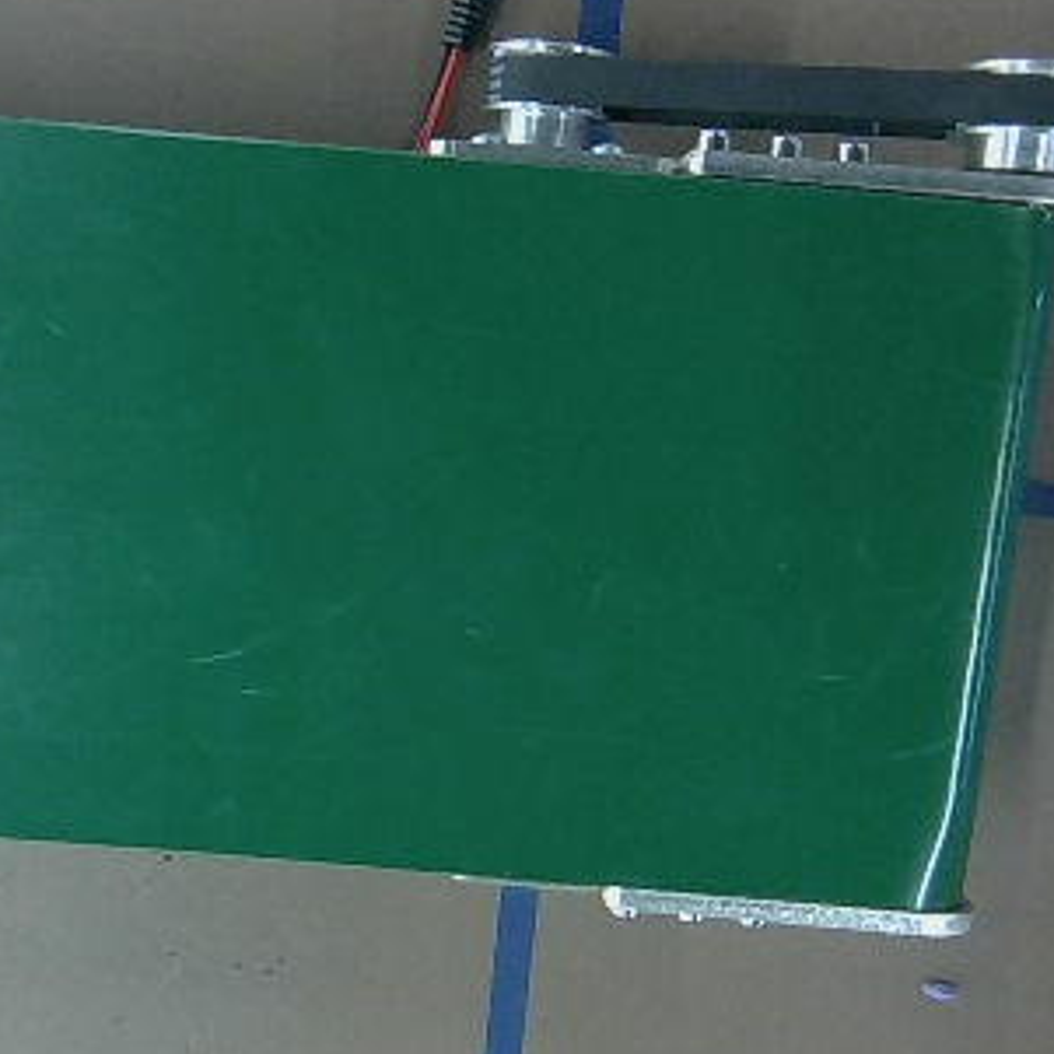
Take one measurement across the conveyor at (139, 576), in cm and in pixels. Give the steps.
Physical size ≈ 15.0 cm
Opposite edges: (127, 846), (161, 136)
Apparent size = √((161 - 127)² + (846 - 136)²) = 711 px
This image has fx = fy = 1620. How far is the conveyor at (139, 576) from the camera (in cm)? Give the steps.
Depth = focal length · physical size / apparent size = 1620 · 15.0 / 711 = 34.2 cm
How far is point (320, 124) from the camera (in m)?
0.39
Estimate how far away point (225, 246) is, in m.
0.33
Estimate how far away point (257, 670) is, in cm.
34.8
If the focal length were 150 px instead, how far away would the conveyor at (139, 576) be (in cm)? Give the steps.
Depth = focal length · physical size / apparent size = 150 · 15.0 / 711 = 3.2 cm
